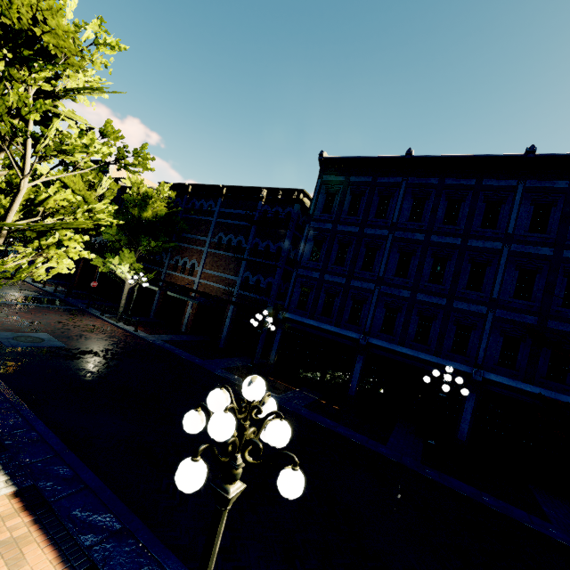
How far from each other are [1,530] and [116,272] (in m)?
17.7

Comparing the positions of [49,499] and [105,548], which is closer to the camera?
[105,548]

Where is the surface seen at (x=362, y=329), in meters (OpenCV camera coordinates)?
(4.14, 2.34, 15.15)

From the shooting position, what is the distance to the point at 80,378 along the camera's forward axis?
10227 millimetres

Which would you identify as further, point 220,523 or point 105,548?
point 105,548

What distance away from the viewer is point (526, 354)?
12.0 meters

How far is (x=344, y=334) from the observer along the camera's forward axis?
1520cm

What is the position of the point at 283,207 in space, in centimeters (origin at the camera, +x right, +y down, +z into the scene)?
(-9, -539, 1995)

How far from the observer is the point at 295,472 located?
8.36 feet

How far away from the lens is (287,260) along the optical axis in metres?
20.1

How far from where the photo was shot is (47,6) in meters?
6.19

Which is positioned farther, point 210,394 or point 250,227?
point 250,227

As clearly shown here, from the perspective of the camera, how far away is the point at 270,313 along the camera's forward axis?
61.2ft

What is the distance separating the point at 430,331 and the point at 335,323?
470 cm

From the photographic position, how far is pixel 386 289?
48.8 ft

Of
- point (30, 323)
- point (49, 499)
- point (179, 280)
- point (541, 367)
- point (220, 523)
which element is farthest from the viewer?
point (179, 280)

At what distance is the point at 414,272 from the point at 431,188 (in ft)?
14.6

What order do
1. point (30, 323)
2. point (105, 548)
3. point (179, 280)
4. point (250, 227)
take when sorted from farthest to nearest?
point (179, 280) > point (250, 227) > point (30, 323) > point (105, 548)

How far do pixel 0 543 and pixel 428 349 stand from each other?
572 inches

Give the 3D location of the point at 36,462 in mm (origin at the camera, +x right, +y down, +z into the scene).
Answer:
(-5084, 3629, 5820)

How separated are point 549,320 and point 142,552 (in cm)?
1526

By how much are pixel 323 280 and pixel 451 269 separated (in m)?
6.41

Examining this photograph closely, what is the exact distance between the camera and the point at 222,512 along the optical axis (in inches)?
110
